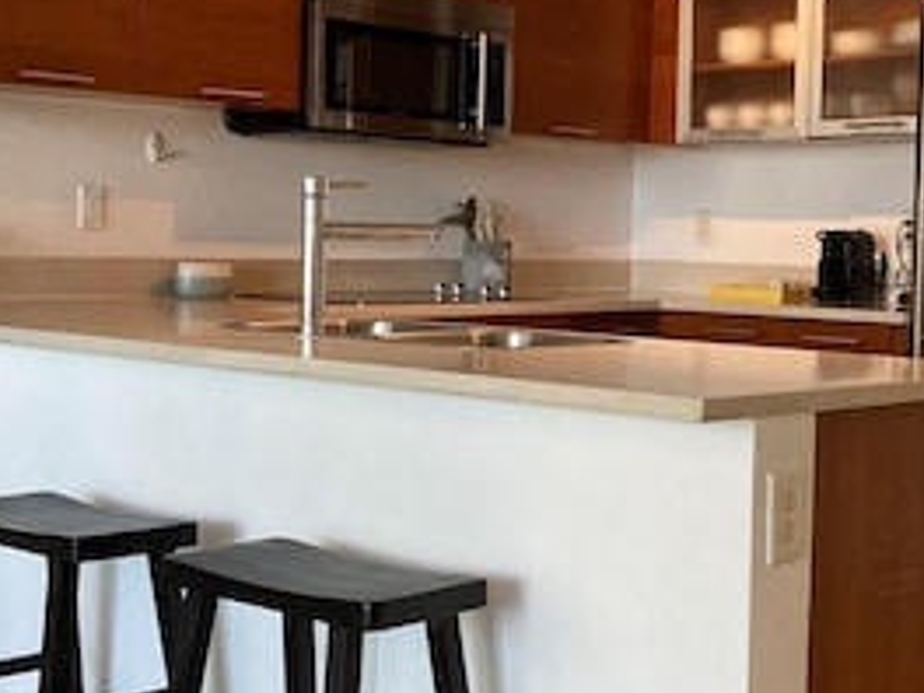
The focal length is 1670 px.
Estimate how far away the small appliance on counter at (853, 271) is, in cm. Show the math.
Edges: (848, 228), (848, 304)
Physical size ≈ 24.1 cm
Apparent size = 304 - 228 = 76 px
Depth = focal length * physical size / apparent size = 1670 * 24.1 / 76 = 529.6 cm
